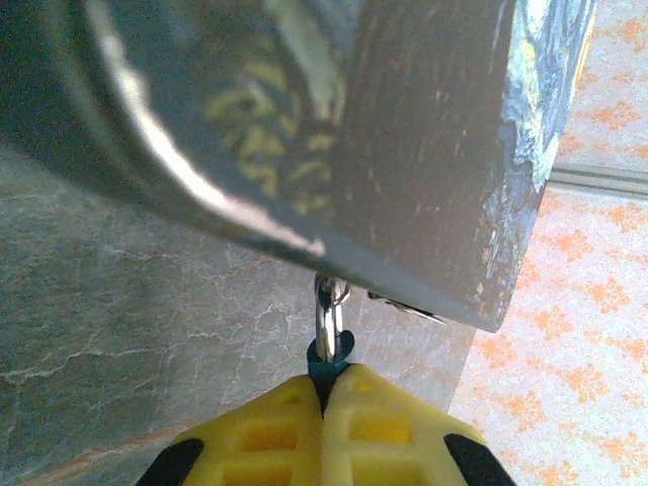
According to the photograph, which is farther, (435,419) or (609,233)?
(609,233)

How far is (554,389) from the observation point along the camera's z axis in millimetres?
589

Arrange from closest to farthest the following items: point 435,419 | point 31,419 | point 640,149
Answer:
point 435,419
point 31,419
point 640,149

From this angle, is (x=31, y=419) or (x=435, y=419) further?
(x=31, y=419)

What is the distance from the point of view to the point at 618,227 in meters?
0.651

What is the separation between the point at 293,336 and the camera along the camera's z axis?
6.76 inches

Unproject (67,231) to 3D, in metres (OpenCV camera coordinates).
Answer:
(-0.054, -0.003, 0.085)

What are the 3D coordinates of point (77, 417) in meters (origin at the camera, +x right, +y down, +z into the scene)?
(-0.060, 0.043, 0.097)

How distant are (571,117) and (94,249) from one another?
28.01 inches

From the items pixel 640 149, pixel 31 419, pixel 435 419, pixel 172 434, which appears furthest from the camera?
pixel 640 149

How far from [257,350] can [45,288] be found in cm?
8.3

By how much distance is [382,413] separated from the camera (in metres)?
0.071

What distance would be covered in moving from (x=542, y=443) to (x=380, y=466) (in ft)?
2.126

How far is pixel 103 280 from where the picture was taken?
9.4cm

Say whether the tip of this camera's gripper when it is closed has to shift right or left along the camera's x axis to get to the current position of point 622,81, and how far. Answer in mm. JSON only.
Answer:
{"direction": "right", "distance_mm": 403}

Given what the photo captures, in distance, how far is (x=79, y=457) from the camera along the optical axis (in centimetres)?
10.0

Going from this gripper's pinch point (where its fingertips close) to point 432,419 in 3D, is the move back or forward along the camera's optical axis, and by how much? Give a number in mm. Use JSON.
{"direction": "back", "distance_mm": 25}

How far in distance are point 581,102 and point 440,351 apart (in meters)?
0.439

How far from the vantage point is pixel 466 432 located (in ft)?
0.210

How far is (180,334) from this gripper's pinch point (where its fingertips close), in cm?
5.0

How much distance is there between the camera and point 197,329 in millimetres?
124

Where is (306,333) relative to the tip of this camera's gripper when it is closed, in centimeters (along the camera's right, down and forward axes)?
(-0.7, 0.6, 8.7)

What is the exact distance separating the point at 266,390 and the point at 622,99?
645 millimetres

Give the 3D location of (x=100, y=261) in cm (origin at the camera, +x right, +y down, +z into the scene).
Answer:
(-5.1, 0.4, 9.2)

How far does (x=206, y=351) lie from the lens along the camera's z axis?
129mm

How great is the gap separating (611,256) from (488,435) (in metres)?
0.348
